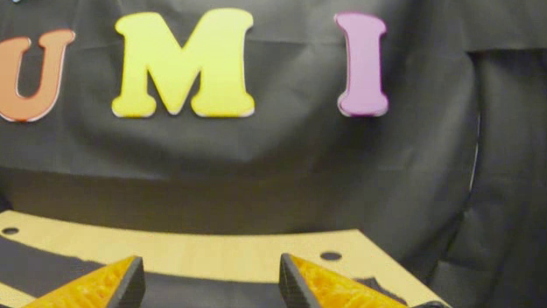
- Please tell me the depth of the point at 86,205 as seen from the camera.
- About 62.6 cm.
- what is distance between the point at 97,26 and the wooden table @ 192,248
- About 70.8 cm.
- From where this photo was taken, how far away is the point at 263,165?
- About 69.1 cm.
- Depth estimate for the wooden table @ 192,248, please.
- About 63.3 cm.
